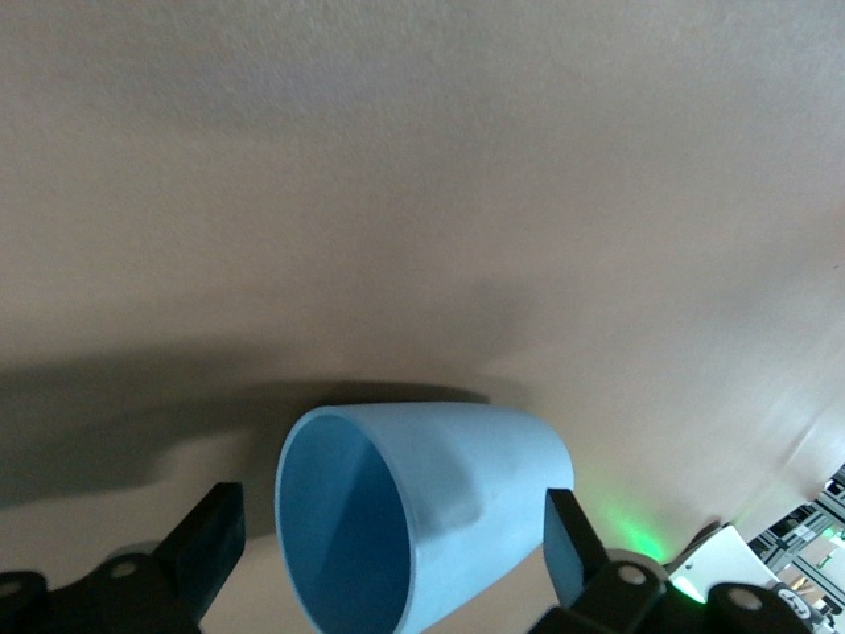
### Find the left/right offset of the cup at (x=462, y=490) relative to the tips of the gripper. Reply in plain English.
The lateral move that lines the hand up with the cup at (x=462, y=490) is 0.8 inches to the right.

